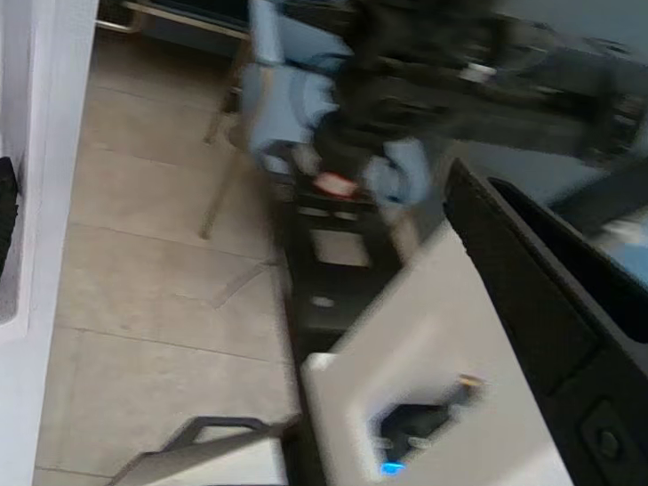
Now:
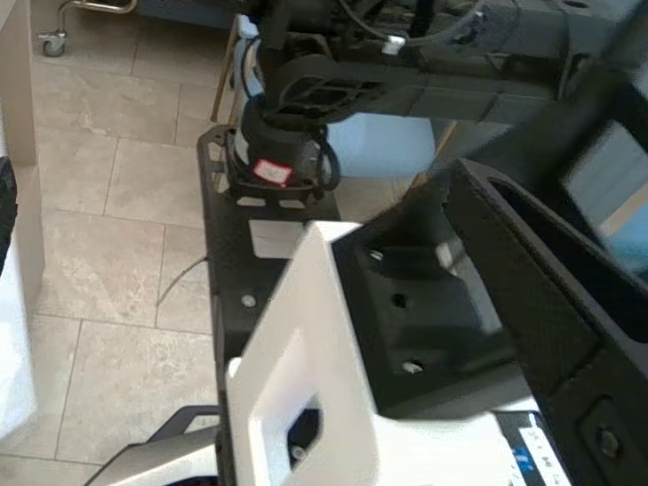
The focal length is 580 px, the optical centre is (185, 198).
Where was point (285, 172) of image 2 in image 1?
[348, 185]
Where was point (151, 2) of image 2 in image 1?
[154, 24]
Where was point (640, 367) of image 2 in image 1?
on the gripper
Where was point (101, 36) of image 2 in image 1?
[105, 54]
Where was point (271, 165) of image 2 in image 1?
[335, 177]
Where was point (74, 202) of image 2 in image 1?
[75, 214]
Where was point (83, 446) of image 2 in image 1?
[84, 457]
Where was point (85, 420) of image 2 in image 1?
[87, 431]
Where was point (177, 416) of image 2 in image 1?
[191, 426]
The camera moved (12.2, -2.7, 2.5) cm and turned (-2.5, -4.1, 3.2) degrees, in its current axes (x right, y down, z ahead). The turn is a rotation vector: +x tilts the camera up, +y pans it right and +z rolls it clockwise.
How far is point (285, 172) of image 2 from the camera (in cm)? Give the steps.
Match in image 1: (348, 185)
Lens distortion: small
Without the rotation = (348, 185) rotated by (2.5, 4.1, -3.2) degrees = (392, 149)
Disparity in x = 392 - 285 = 107 px
Pixels from centre = 392 - 185 = 207 px
Depth = (focal length * move right - pixels from centre * move ahead) / disparity = (580 * 12.2 - 207 * 2.5) / 107 = (7076 - 517.5) / 107 = 6558.5 / 107 = 61.3 cm
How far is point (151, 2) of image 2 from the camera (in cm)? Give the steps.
Match in image 1: (154, 24)
Lens distortion: small
Without the rotation = (154, 24) rotated by (2.5, 4.1, -3.2) degrees = (185, -3)
Disparity in x = 185 - 151 = 34 px
Pixels from centre = 185 - 185 = 0 px
Depth = (focal length * move right - pixels from centre * move ahead) / disparity = (580 * 12.2 - 0 * 2.5) / 34 = (7076 - 0) / 34 = 7076 / 34 = 208.1 cm
